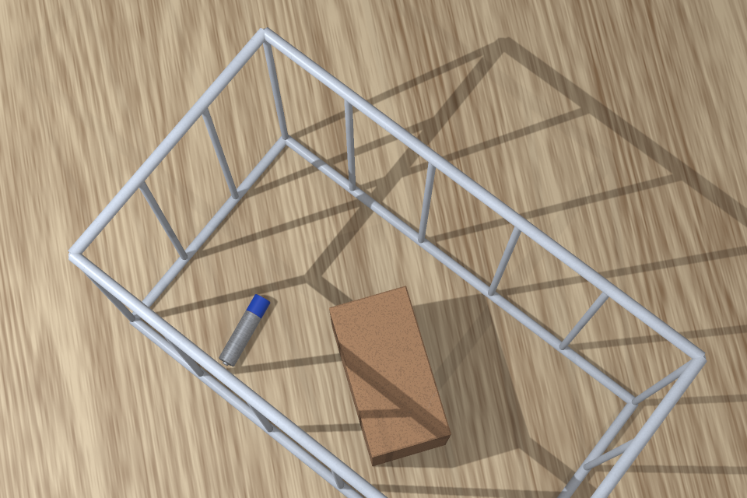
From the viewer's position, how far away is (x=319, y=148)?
0.829 metres

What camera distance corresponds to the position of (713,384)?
795 millimetres

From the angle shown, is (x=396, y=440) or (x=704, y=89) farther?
(x=704, y=89)

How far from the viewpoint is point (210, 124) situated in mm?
679

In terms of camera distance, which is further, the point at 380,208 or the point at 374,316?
the point at 380,208

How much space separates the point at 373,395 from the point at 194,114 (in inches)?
7.29

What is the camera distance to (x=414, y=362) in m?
0.734

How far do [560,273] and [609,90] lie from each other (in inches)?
4.78

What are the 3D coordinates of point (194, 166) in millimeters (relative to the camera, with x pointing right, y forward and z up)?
(-110, 826, 50)

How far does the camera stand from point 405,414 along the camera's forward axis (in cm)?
72.7

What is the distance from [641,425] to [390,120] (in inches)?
10.30

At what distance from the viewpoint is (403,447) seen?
723 millimetres

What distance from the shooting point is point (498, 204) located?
64.1 centimetres

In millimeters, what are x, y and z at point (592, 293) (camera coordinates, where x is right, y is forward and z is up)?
(131, 807, -27)

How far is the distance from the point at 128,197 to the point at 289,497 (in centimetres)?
22.7

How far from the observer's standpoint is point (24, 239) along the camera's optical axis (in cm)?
81.5

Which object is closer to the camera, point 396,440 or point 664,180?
point 396,440
